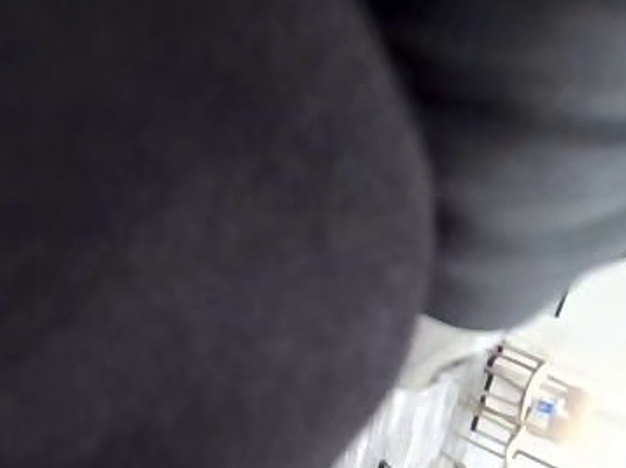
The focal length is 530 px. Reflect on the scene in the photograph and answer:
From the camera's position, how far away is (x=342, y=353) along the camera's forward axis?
0.226 feet

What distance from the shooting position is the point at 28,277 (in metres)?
0.044

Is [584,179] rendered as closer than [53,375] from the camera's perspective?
No

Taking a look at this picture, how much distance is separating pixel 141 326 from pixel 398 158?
33mm

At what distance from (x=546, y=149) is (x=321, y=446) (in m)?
0.045

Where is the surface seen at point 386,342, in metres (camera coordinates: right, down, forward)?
(0.009, 0.014, 0.070)

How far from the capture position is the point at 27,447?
0.044 m

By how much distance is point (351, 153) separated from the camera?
0.240ft

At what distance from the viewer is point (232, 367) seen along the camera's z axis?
0.059m

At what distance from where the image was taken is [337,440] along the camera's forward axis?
0.242ft

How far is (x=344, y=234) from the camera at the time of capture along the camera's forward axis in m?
0.068

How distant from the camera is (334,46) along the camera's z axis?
3.02 inches

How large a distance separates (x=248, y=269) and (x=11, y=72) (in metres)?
0.033

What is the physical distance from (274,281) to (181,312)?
0.48 inches

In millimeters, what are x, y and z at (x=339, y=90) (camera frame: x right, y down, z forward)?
(3, -20, 78)

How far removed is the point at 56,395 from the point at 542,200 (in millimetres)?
59

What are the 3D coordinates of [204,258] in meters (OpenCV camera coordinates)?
(-0.012, 0.003, 0.055)

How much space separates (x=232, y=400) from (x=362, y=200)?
30 millimetres

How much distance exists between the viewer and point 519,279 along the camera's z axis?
0.077m
